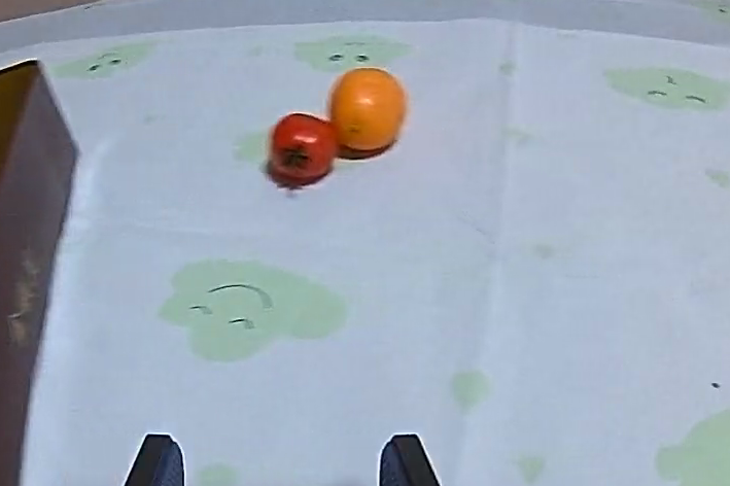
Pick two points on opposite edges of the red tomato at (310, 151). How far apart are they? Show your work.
Real size: about 2.9 cm
Edge pixels: (268, 151), (338, 151)
Size in the image = 338 - 268 = 70 px
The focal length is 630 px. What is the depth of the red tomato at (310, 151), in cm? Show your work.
Depth = focal length * real size / size in the image = 630 * 2.9 / 70 = 26.1 cm
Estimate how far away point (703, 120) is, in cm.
24.9
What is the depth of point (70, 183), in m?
0.295
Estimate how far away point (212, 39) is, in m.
0.394
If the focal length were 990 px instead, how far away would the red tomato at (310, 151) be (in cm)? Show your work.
Depth = focal length * real size / size in the image = 990 * 2.9 / 70 = 41.0 cm
